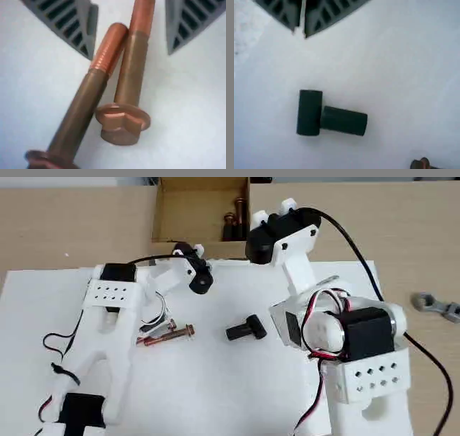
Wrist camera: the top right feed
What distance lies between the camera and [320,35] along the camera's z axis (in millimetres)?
299

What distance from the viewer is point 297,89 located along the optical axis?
0.288 meters

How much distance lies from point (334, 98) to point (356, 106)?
0.138ft

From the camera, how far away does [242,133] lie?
27.6cm

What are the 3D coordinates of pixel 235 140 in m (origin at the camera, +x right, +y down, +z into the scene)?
(-0.201, 0.098, 0.274)

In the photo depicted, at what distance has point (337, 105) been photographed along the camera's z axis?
0.290 meters

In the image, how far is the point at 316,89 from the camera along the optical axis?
29.0cm

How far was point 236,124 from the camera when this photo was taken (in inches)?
10.93

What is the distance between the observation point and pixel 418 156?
290 millimetres

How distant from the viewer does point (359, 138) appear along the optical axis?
287 mm

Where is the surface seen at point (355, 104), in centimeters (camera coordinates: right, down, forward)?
(0.8, 3.6, 29.2)

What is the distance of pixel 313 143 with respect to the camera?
0.923 feet

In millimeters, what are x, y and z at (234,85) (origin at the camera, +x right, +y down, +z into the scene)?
(-208, 2, 284)
